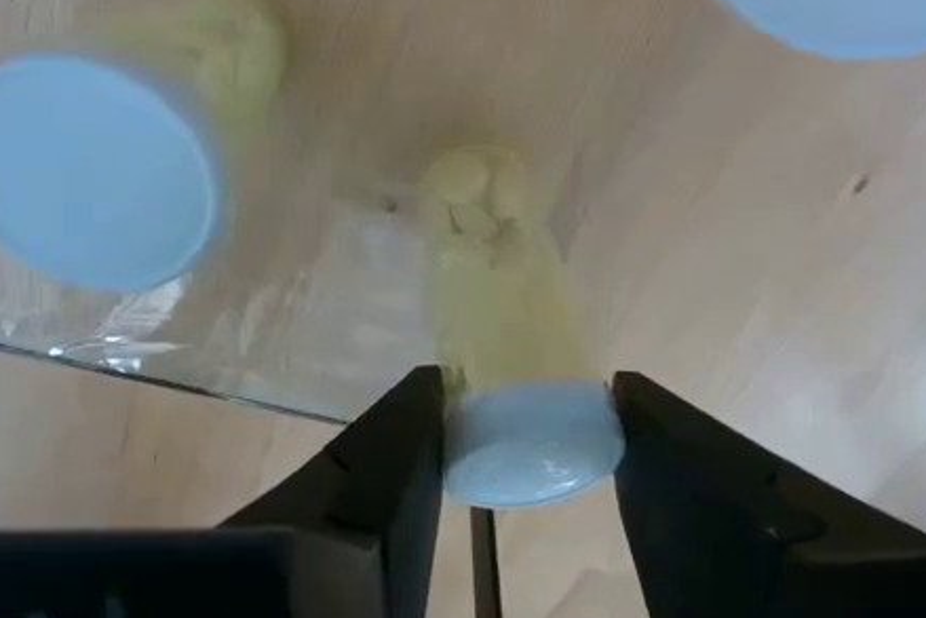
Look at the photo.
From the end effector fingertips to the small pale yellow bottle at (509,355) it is 15mm.
